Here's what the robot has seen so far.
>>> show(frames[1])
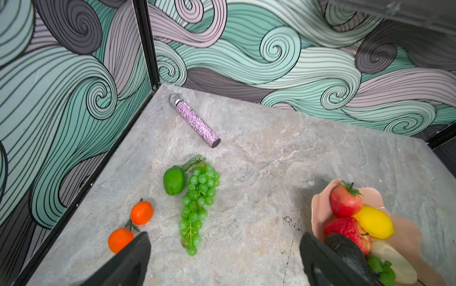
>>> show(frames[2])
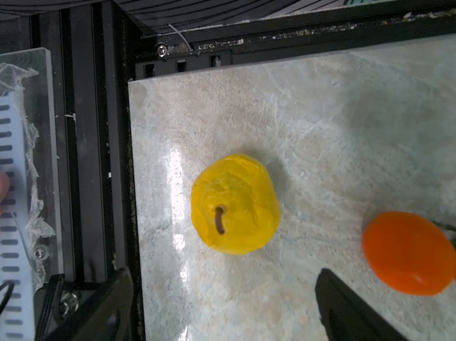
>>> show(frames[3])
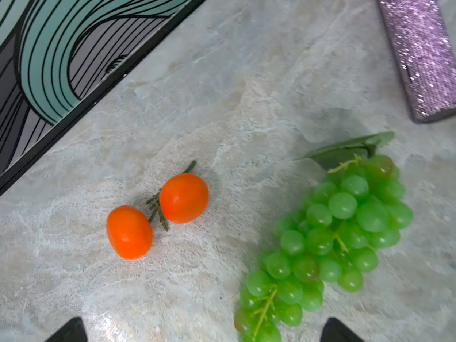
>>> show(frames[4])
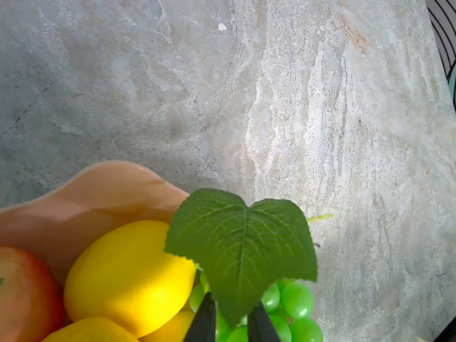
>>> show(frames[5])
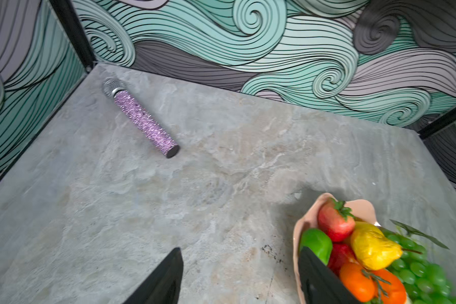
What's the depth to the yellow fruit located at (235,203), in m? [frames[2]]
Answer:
I'd say 0.106 meters.
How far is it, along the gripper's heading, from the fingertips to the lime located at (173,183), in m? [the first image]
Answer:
The lime located at (173,183): 0.225 meters.
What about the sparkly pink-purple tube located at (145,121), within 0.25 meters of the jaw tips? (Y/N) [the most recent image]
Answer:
N
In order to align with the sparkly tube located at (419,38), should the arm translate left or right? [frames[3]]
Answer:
Hmm, right.
